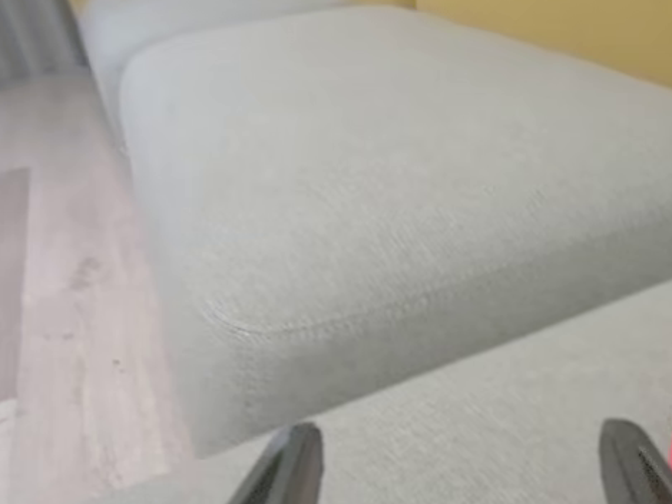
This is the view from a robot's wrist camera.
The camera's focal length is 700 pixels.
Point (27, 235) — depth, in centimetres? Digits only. 163.8
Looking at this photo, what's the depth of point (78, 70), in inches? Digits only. 124.8
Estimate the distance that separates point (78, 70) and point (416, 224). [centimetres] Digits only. 294.3
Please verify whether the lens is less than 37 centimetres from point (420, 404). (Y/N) Y
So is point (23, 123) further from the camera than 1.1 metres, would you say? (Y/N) Y
